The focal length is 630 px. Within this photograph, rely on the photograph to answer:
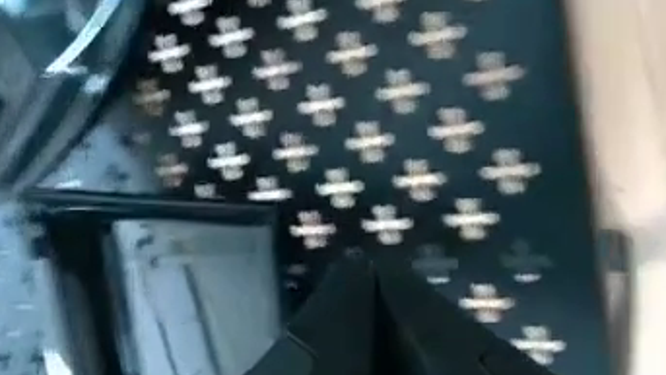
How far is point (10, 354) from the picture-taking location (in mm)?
180

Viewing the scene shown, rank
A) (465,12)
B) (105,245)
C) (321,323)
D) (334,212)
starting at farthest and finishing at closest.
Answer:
1. (105,245)
2. (334,212)
3. (465,12)
4. (321,323)

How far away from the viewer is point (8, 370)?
0.183 m

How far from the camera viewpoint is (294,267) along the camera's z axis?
0.130 metres

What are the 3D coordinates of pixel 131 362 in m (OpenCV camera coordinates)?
(-0.050, 0.043, 0.154)

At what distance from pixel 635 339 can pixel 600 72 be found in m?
0.103

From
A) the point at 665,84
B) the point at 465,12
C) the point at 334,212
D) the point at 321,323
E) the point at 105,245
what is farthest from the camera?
the point at 665,84

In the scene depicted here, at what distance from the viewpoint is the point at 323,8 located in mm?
111

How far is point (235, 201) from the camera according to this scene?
0.131m

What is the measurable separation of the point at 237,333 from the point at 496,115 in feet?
0.244

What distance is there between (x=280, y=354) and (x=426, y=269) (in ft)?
0.174

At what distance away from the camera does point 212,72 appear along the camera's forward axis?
0.125 m

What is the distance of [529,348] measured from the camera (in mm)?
113

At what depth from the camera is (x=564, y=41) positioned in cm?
9.7

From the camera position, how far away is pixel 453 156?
4.29 inches

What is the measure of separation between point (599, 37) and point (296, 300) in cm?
15.1

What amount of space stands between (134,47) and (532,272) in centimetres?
9.1

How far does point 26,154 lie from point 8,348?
0.078 meters

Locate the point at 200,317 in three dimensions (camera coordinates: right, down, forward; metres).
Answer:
(-0.030, 0.030, 0.143)

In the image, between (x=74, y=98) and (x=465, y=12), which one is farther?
(x=74, y=98)

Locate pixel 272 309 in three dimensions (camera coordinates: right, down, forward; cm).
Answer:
(-1.3, 2.6, 13.4)

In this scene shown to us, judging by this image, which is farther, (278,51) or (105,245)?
(105,245)

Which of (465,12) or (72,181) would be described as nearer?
(465,12)
